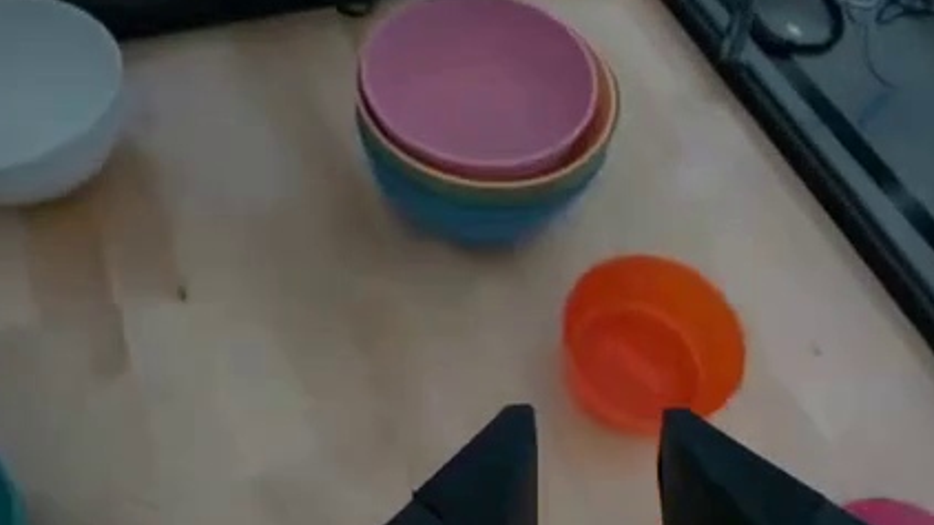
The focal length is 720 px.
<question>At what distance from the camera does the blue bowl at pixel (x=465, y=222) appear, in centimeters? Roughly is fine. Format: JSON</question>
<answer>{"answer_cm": 45}</answer>
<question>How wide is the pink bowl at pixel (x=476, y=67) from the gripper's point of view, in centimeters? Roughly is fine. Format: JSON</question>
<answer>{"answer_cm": 14}</answer>
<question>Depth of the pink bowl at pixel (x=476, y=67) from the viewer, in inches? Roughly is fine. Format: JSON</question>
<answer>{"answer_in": 19}</answer>
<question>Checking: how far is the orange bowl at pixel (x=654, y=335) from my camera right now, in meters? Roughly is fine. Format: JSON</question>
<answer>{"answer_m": 0.50}</answer>
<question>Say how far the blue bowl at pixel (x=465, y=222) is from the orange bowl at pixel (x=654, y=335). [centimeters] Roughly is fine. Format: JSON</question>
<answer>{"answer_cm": 15}</answer>
